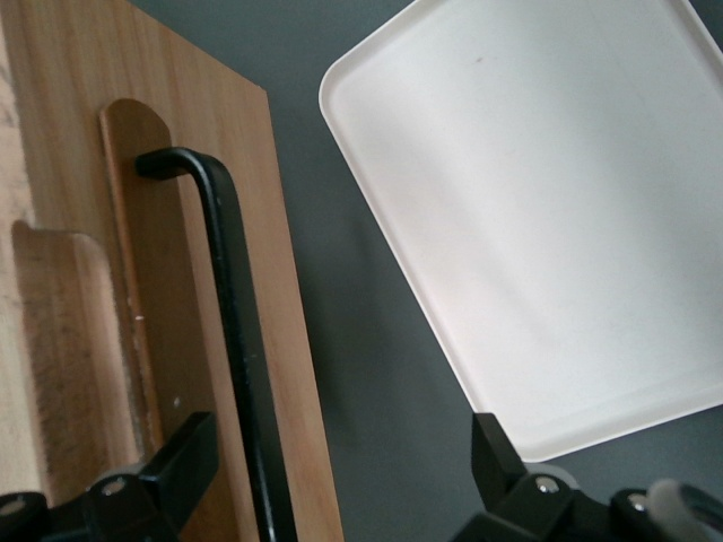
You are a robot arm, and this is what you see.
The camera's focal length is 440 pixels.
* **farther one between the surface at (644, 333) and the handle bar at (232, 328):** surface at (644, 333)
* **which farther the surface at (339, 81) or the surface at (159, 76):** surface at (339, 81)
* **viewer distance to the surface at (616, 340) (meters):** 0.335
